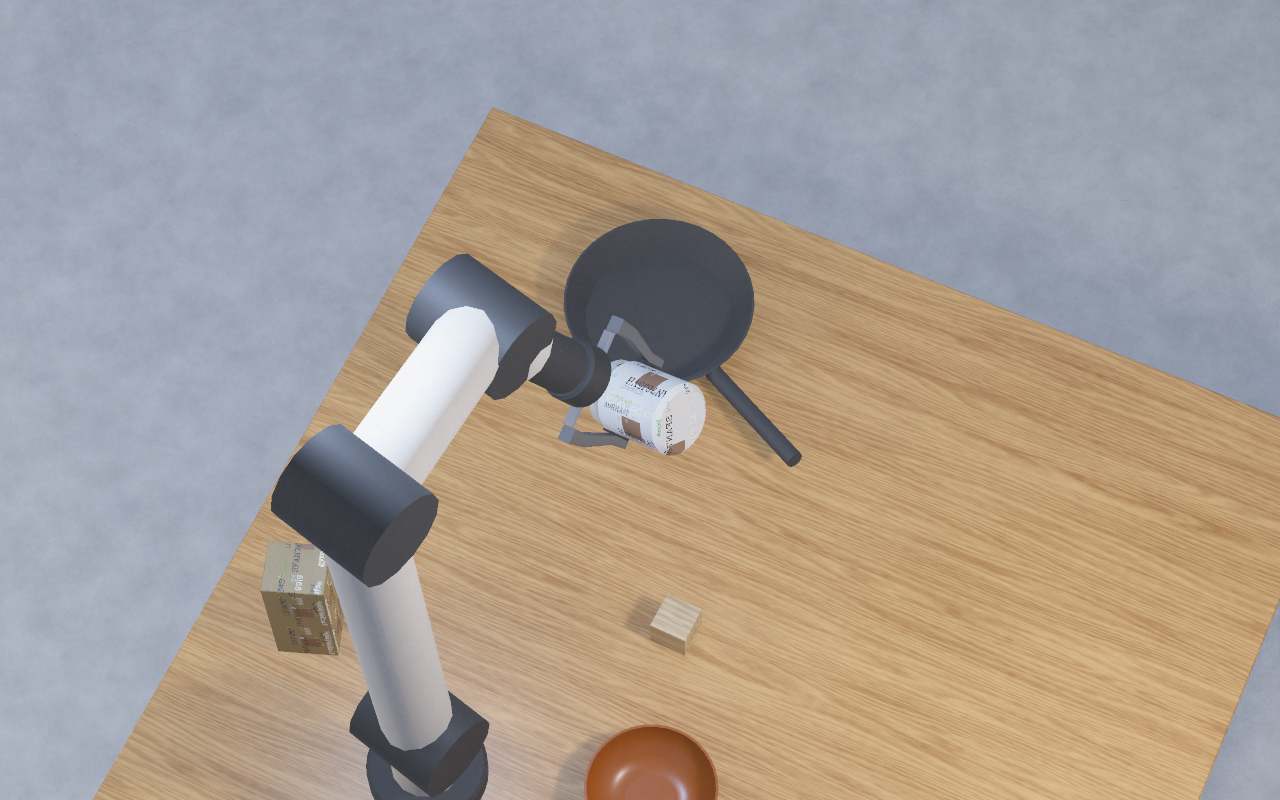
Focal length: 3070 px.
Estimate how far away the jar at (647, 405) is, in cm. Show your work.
Real size ≈ 11.4 cm
Edge pixels: (607, 388), (701, 429)
Size in pixels = √((701 − 607)² + (429 − 388)²) = 103 px
Distance from the camera = focal length × real size / size in pixels = 3070 × 11.4 / 103 = 339.8 cm
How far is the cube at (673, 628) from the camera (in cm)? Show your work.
Real size ≈ 5.9 cm
Edge pixels: (665, 646), (687, 602)
Size in pixels = √((687 − 665)² + (646 − 602)²) = 49 px
Distance from the camera = focal length × real size / size in pixels = 3070 × 5.9 / 49 = 369.7 cm
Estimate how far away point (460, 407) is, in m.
3.063
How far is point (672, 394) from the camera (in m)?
3.393
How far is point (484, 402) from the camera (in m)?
3.841
